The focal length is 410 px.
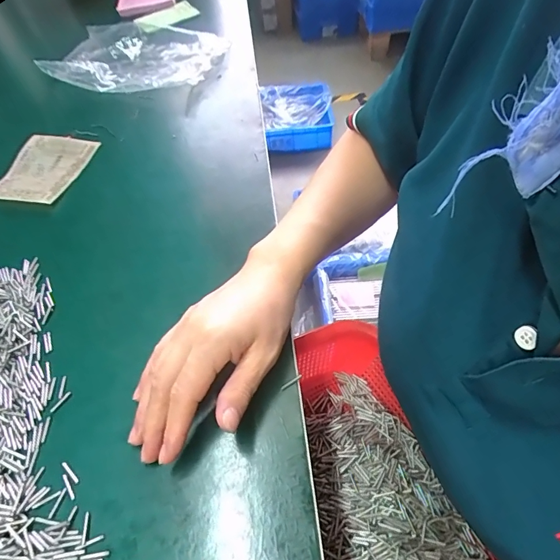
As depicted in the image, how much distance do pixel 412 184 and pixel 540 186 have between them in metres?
0.100

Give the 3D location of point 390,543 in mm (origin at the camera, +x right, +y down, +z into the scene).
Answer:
(84, 202, 310)

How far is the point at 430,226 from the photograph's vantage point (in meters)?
0.226

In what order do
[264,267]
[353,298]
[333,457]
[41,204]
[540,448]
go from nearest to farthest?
[540,448], [264,267], [333,457], [41,204], [353,298]

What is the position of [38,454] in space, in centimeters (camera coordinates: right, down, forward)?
(-16.4, 11.9, 27.5)

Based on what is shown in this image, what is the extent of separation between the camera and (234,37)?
0.681 meters

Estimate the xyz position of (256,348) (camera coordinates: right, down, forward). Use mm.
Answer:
(-15, 45, 267)

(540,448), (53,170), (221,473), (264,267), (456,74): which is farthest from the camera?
(53,170)

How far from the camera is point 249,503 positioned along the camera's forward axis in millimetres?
248

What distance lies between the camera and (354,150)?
364mm

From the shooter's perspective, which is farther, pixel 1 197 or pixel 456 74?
pixel 1 197

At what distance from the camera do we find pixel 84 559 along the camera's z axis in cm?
23.7

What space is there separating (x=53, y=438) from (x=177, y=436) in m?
0.102

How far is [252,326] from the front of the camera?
0.266 metres

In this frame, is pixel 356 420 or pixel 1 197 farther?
pixel 1 197

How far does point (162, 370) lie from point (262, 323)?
0.072m

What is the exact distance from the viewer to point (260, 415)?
28.2 centimetres

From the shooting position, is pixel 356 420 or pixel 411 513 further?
pixel 356 420

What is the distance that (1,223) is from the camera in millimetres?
412

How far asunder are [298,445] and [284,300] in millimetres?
96

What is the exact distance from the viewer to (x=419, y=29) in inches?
10.00

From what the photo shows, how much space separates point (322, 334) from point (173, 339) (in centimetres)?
14.2

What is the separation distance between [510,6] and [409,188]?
98mm
